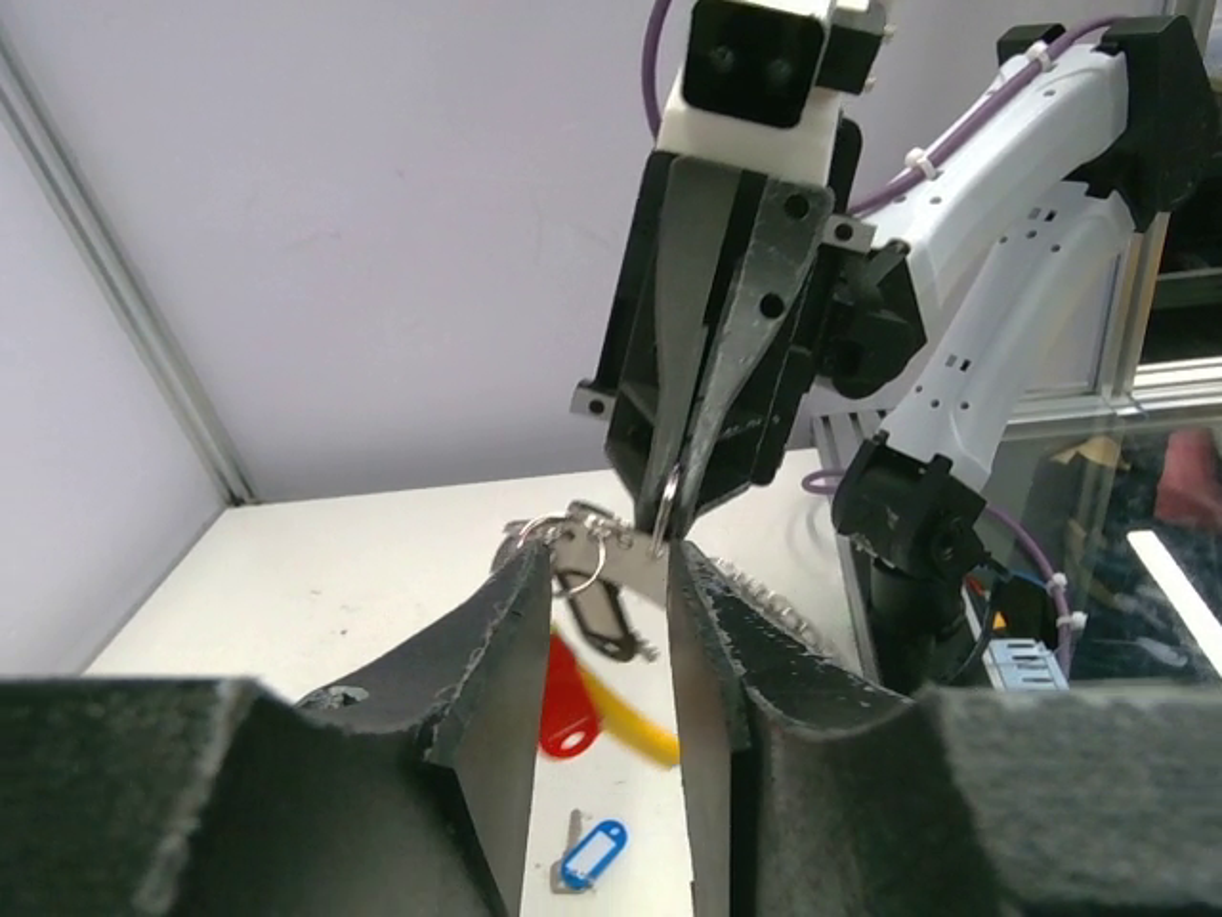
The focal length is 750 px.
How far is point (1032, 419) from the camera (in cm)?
74.2
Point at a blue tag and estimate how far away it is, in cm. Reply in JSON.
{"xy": [587, 860], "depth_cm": 45.5}
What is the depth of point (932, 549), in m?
0.469
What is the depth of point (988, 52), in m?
0.618
